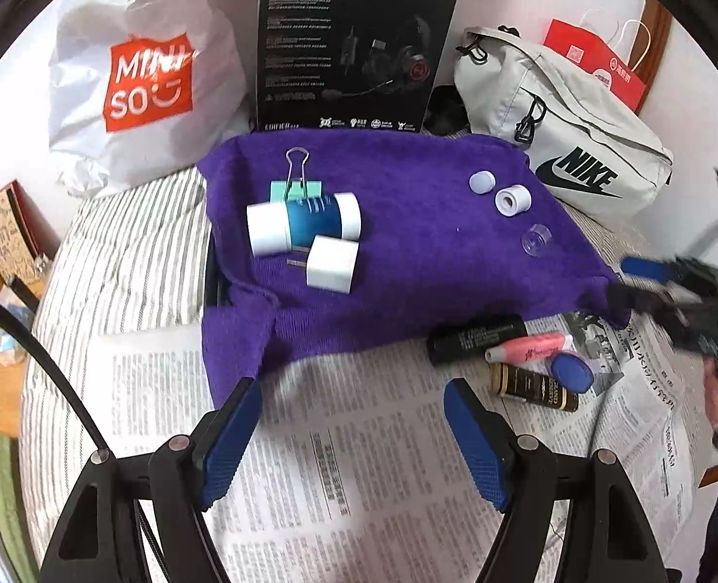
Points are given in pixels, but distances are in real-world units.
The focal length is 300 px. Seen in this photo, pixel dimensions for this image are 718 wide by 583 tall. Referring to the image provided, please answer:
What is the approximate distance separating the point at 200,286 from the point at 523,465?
20.9cm

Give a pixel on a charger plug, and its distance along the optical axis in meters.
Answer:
(332, 269), 0.175 meters

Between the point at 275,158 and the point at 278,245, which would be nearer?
the point at 278,245

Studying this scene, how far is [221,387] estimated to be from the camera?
5.21 inches

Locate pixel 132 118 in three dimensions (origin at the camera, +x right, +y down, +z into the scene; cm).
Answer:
(-19.3, -15.2, 17.0)

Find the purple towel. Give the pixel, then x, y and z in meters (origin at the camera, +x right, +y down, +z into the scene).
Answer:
(406, 267), at (0.034, -0.017, 0.216)

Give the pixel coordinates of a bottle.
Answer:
(304,221)

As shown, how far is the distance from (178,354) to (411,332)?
14.4 centimetres

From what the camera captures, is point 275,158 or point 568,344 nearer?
point 568,344

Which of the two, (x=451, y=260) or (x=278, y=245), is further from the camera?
(x=451, y=260)

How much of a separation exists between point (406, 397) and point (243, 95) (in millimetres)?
331

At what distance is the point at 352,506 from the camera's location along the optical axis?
4.93 inches

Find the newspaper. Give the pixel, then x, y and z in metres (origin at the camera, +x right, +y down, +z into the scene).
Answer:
(347, 477), at (-0.006, 0.097, 0.135)

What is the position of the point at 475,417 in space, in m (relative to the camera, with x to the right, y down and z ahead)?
(0.037, 0.039, 0.083)

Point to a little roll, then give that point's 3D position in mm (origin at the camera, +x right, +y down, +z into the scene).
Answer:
(512, 200), at (156, -93, 265)

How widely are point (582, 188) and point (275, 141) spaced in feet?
1.267

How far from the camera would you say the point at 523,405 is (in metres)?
0.170

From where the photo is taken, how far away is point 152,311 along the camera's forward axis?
173mm

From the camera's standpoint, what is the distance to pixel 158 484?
0.049 metres

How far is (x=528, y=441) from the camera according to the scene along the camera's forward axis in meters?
0.068

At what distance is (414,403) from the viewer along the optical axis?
0.164 meters

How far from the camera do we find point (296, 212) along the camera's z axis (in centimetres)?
18.6

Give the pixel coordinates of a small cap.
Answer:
[483,182]
